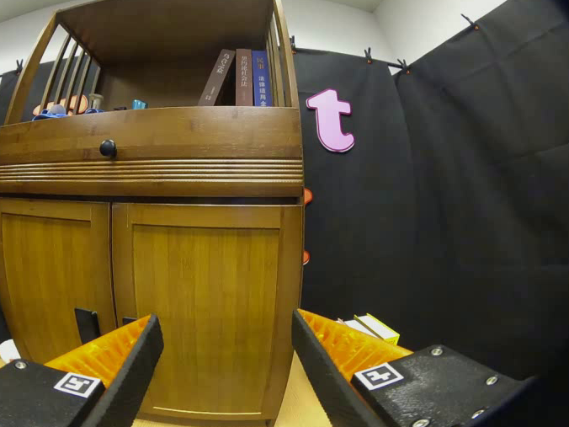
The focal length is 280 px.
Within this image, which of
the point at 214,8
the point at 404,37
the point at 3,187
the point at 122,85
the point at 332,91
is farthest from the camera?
the point at 404,37

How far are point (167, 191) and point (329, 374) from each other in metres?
0.317

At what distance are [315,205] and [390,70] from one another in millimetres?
930

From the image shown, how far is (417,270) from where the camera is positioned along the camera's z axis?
3.233 feet

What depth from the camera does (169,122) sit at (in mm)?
335

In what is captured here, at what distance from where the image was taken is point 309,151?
913 mm

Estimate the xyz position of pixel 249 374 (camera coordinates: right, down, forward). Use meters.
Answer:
(-0.038, 0.305, 0.371)

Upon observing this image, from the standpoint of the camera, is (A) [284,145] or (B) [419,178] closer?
(A) [284,145]

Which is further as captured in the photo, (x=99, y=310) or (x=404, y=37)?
(x=404, y=37)

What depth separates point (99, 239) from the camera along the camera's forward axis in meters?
0.322

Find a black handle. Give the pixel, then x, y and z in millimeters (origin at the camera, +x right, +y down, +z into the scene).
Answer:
[87, 324], at (-280, 205, 291)

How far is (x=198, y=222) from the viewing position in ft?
1.134

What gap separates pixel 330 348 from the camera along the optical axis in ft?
0.378

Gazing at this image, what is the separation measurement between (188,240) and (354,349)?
0.961ft

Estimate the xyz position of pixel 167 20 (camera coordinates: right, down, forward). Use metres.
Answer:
(-0.283, -0.597, 0.495)

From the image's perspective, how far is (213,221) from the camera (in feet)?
1.147

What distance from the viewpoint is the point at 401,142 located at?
102.1 cm

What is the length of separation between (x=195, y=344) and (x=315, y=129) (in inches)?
33.46
